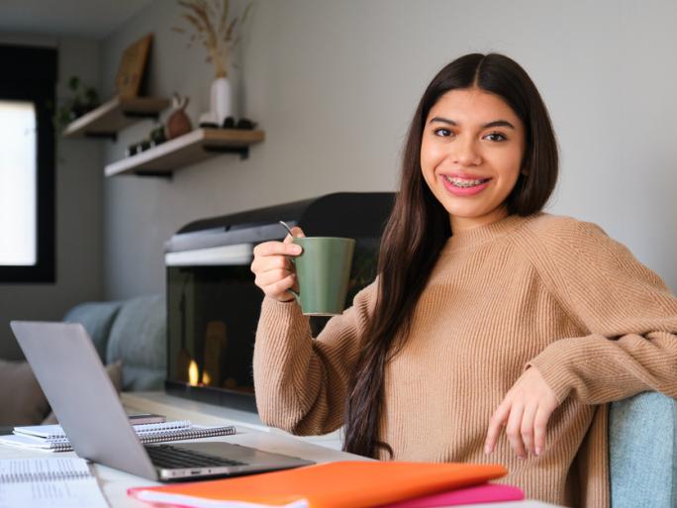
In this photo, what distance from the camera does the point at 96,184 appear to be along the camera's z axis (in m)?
5.75

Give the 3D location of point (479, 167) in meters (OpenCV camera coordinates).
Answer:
(0.21, -0.13, 1.48)

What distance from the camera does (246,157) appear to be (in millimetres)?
3797

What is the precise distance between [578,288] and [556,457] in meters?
0.22

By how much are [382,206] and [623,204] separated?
568 millimetres

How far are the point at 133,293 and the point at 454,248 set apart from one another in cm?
377

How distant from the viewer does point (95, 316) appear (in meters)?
4.77

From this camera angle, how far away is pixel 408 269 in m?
1.54

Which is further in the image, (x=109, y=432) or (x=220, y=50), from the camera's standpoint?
(x=220, y=50)

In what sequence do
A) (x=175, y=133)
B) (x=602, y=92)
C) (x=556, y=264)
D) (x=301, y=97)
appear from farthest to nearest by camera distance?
(x=175, y=133), (x=301, y=97), (x=602, y=92), (x=556, y=264)

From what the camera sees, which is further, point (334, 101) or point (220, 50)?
point (220, 50)

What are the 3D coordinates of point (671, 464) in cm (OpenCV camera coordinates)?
(38, 24, 114)

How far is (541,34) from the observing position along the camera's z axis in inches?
85.0

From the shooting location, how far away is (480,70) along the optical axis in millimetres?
1496

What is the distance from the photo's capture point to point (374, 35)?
2.87 meters

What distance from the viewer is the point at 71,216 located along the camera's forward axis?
5.69 meters

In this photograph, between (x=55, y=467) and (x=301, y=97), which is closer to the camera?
(x=55, y=467)

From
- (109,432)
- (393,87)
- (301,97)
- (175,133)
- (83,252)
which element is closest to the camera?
(109,432)

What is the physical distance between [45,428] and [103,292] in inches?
175

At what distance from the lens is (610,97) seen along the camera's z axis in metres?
1.96

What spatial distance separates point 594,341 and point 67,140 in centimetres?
488

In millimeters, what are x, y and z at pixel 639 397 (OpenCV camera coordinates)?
(367, 175, 1231)
